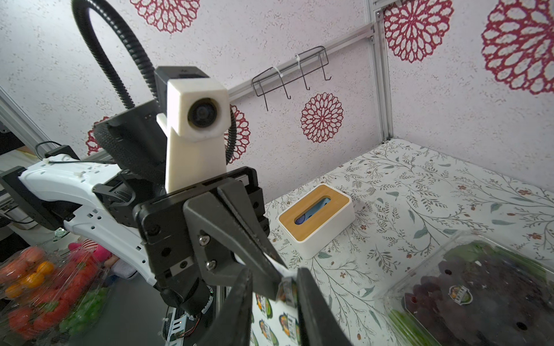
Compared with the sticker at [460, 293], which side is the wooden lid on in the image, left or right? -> Left
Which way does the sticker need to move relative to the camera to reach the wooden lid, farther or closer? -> Farther
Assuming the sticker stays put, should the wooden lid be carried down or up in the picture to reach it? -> Down
